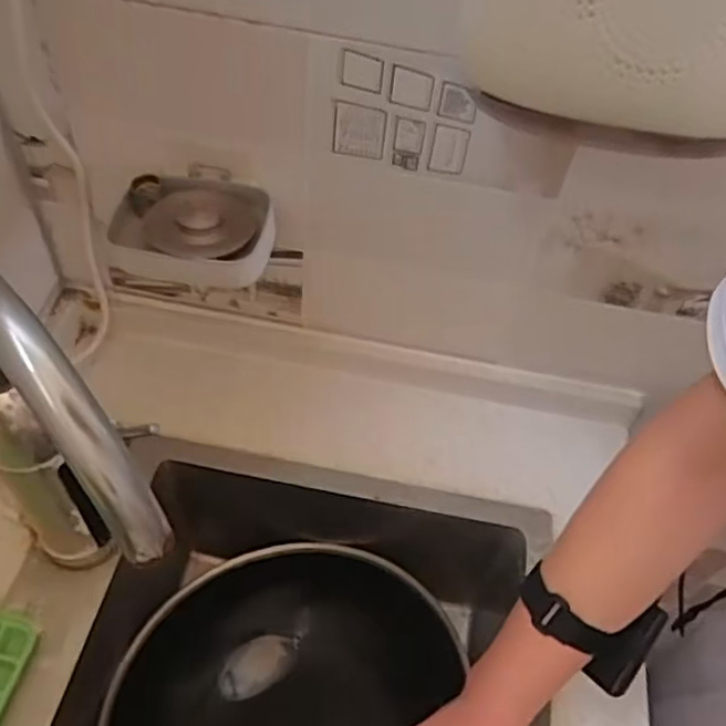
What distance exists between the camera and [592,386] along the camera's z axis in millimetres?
701

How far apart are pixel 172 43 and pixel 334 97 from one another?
0.12 m

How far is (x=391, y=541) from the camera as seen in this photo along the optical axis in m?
0.74

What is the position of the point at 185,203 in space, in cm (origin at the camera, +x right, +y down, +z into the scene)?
(-13.8, -12.4, 54.1)

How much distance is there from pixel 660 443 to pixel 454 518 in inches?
10.59

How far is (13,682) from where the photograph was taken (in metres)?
0.52

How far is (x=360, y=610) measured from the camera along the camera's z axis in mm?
737

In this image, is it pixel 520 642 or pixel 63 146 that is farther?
pixel 63 146

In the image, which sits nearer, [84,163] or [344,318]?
[84,163]

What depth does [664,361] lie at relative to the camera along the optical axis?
26.97 inches

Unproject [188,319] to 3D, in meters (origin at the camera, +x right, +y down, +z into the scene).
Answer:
(-0.180, -0.045, 0.718)

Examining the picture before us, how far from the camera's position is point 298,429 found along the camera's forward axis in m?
0.74

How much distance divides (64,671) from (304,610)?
0.26m

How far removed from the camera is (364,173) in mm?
550

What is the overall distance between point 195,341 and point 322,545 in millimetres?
254

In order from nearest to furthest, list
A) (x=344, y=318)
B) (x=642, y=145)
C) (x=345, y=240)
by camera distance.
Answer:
(x=642, y=145)
(x=345, y=240)
(x=344, y=318)

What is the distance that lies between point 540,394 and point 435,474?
139mm

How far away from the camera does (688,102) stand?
1.209ft

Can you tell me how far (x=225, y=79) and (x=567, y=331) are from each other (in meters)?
0.39

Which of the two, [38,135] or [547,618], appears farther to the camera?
[38,135]

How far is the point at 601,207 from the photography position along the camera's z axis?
0.53 m

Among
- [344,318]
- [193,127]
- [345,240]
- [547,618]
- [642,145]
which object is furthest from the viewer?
[344,318]

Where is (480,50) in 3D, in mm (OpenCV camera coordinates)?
(62, -165, 368)
